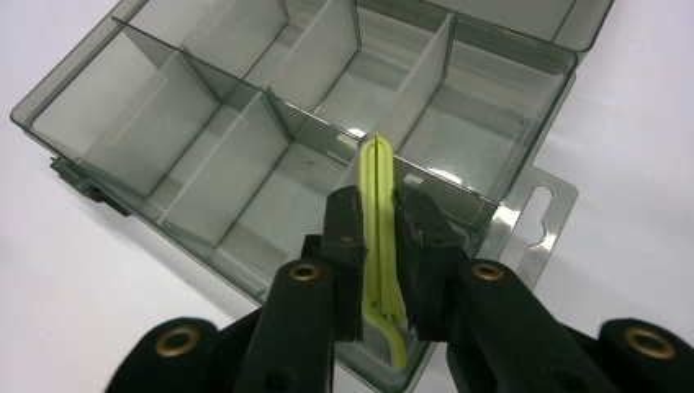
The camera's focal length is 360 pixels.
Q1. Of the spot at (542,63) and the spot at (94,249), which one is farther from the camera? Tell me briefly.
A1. The spot at (94,249) is more distant.

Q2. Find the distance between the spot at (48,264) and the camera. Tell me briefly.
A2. Depth: 17cm.

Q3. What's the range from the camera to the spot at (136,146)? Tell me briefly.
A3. 16cm, roughly.

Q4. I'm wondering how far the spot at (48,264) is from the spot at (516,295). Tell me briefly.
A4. The distance is about 21cm.

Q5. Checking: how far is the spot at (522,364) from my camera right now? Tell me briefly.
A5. That's 5cm.

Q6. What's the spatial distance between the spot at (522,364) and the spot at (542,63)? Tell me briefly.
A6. Straight line: 12cm.

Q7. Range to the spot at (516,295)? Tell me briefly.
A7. 6cm or so.

